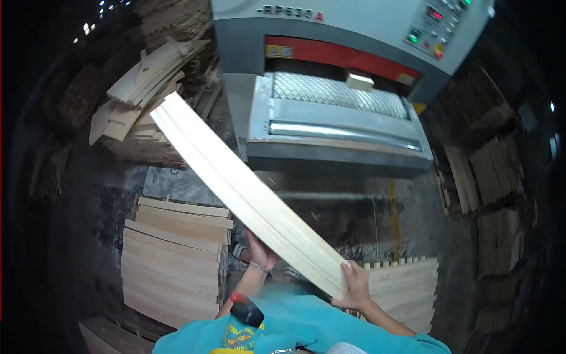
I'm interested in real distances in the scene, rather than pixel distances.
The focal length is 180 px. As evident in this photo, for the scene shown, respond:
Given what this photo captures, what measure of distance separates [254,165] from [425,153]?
4.044 feet

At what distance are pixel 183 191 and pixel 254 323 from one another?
153.4cm

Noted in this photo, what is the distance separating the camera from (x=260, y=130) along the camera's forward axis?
582 millimetres

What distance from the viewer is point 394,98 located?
725 mm

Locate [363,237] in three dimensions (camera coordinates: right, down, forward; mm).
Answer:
(676, 501, 1418)

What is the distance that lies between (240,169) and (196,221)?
3.179ft

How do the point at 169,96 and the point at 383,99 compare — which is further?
the point at 383,99

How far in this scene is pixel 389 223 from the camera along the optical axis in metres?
1.485

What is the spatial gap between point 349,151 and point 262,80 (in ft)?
1.485

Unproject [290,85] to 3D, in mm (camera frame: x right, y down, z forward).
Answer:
(22, -381, 665)

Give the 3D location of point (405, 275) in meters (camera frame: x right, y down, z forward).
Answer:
(0.814, 0.646, 0.902)

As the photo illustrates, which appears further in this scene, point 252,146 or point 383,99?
point 383,99

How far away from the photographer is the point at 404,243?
1.423 meters

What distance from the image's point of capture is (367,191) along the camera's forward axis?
159.4 cm

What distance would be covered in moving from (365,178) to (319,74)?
116.5 cm

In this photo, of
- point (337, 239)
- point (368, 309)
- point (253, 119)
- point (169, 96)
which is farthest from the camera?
point (337, 239)

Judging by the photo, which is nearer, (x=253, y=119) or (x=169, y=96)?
(x=169, y=96)

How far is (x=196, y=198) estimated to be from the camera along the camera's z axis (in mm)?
1447

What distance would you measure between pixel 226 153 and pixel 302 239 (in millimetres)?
297

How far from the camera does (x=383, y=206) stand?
5.106 ft

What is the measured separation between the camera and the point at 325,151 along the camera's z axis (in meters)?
0.586

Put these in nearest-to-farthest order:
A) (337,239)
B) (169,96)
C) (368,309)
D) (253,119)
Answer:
(368,309)
(169,96)
(253,119)
(337,239)

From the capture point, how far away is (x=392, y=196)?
1.618m
